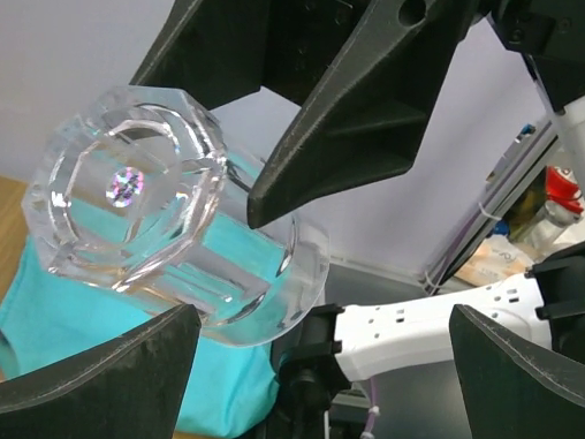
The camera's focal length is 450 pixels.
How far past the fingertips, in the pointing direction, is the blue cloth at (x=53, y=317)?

Projected onto the approach axis, the distance from the fingertips to the blue cloth at (x=53, y=317) comes to 168 millimeters.

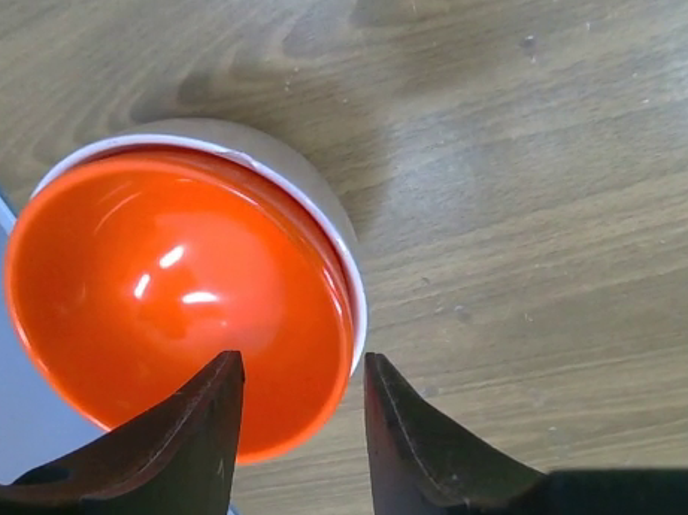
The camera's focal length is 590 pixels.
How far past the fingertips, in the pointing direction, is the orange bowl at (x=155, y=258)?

Projected onto the approach axis, the distance from the fingertips to the orange bowl at (x=155, y=258) comes to 62 millimeters.

